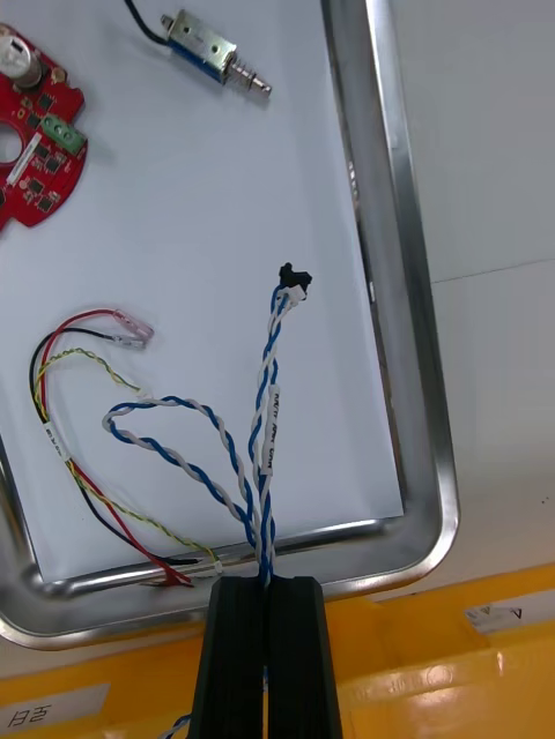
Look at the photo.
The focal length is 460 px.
Operator: Tell me how far into the scene the metal tray near (x=392, y=288) sits, measured from the camera.
A. 0.437 m
B. 0.226 m
C. 1.644 m
D. 0.848 m
Robot: B
Operator: Is point (x=427, y=534) less than 0.5 m from the camera?
A. Yes
B. No
Robot: A
Operator: Work out how far point (x=163, y=68) is from the camera's viewpoint.
A. 0.135 m
B. 0.220 m
C. 0.357 m
D. 0.580 m
Robot: B
Operator: If I drew a straight line from the metal tray near (x=392, y=288) to point (x=427, y=534), how long would it be?
A. 0.129 m
B. 0.274 m
C. 0.061 m
Robot: A
Operator: Depth reading at point (x=503, y=251)?
A. 0.382 m
B. 0.241 m
C. 0.606 m
Robot: B
Operator: depth of point (x=65, y=222)
A. 0.104 m
B. 0.155 m
C. 0.231 m
D. 0.070 m
Robot: C
Operator: What is the depth value of point (x=513, y=355)?
A. 0.251 m
B. 0.136 m
Robot: A
